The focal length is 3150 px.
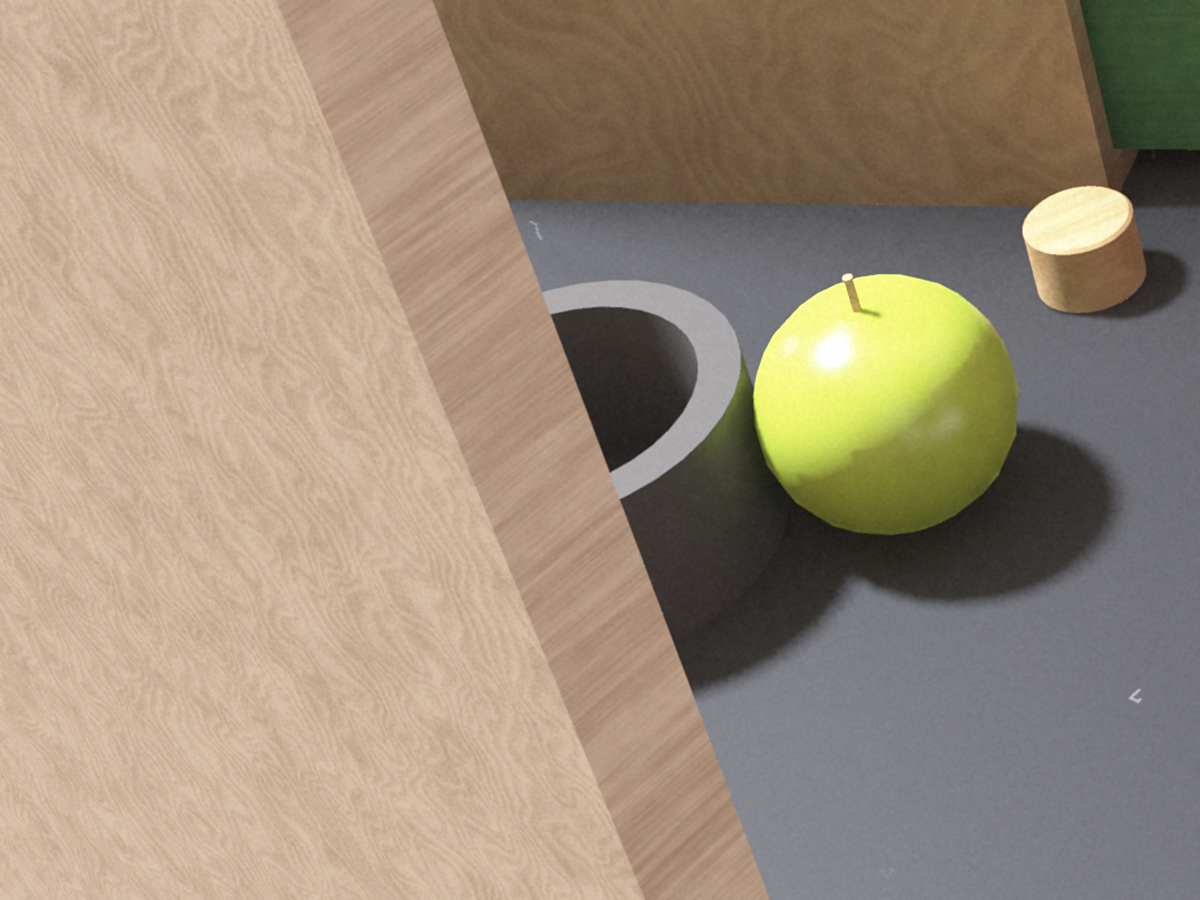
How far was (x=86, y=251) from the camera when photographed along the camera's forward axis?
47.8 centimetres

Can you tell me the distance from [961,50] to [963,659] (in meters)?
0.193

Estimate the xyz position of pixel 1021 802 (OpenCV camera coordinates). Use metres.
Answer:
(0.095, 0.080, 0.712)

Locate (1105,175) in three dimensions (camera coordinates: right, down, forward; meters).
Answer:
(0.140, -0.076, 0.870)

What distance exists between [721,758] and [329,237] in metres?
0.366

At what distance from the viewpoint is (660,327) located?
81.8 centimetres

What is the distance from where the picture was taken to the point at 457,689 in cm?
47.3

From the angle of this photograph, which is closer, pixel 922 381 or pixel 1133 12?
pixel 922 381

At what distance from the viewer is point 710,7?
887 millimetres

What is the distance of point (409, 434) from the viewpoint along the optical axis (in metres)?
0.426

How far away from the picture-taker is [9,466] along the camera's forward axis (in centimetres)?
58.1

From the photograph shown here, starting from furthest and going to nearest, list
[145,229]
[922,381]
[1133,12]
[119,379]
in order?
[1133,12] → [922,381] → [119,379] → [145,229]

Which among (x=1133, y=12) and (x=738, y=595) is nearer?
(x=738, y=595)

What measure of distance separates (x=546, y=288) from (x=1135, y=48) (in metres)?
0.187

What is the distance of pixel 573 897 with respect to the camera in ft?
1.613

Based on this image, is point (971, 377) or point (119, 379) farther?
point (971, 377)

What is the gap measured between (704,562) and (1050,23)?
0.181 m

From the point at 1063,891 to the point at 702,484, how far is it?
0.474ft

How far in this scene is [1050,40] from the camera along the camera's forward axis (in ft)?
2.778

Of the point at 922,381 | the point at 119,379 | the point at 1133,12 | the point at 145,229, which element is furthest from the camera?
the point at 1133,12

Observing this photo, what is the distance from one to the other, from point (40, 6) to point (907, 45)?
0.468 metres

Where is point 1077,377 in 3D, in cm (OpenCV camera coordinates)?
(12.5, -1.9, 82.3)

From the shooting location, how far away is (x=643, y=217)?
0.942 metres
